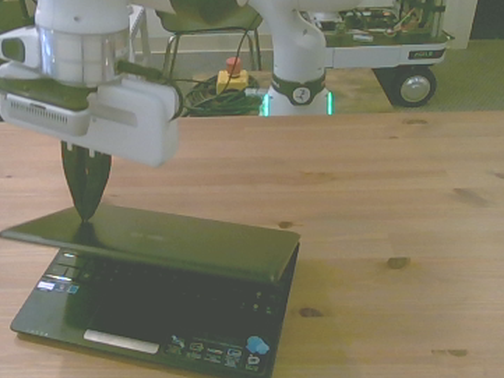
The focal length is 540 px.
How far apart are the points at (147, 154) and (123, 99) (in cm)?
5.7
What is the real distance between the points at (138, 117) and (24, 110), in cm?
13.7
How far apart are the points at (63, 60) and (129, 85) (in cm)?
6.2
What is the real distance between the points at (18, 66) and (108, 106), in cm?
9.7
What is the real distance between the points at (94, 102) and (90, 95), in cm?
0.8
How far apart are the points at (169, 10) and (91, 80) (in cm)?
10.7
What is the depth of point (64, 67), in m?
0.490
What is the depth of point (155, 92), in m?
0.506
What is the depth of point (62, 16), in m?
0.471
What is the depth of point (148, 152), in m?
0.522
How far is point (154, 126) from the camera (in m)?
0.508
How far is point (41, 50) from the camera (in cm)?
49.4
